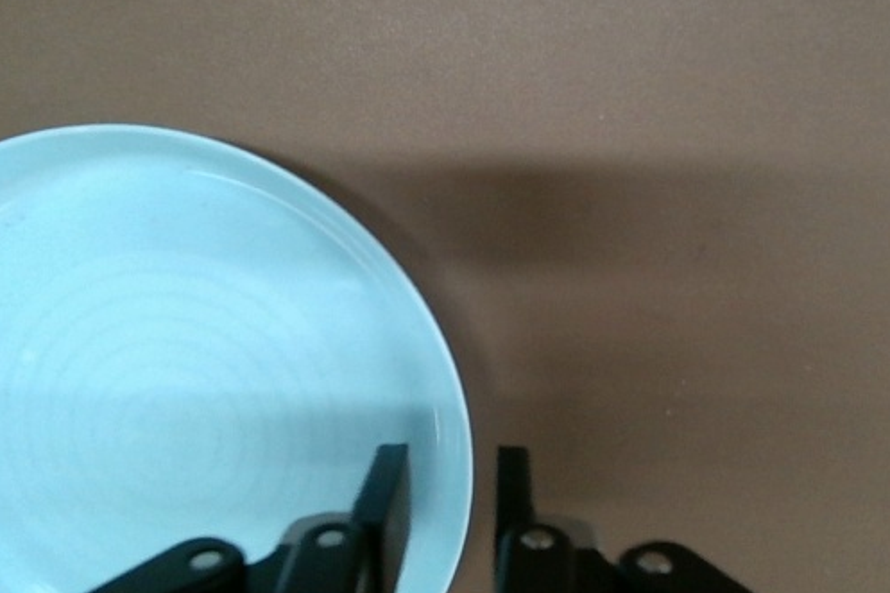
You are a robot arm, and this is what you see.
Compute the lateral displacement of the plate at pixel [178, 352] from the center of the fingertips. A rough figure will do. Tell me briefly.

For the plate at pixel [178, 352]: 8 centimeters to the left.

Based on the wrist camera, what up or down move of the end effector aligns it with the plate at pixel [178, 352]? A rough figure will do. Tell me briefly.

Should be 2 centimeters up.

What's the along-axis gap between the gripper tips and the plate at pixel [178, 352]? A rough figure will do. Tell me briefly.

Approximately 4 centimeters.

